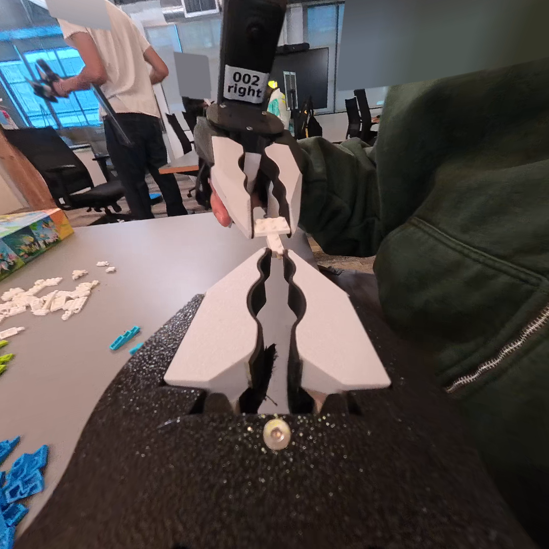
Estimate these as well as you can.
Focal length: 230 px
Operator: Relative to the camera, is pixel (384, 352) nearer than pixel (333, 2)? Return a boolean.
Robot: true
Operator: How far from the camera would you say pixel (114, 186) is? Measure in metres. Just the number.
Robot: 2.22
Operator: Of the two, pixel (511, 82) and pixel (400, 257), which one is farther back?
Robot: pixel (400, 257)
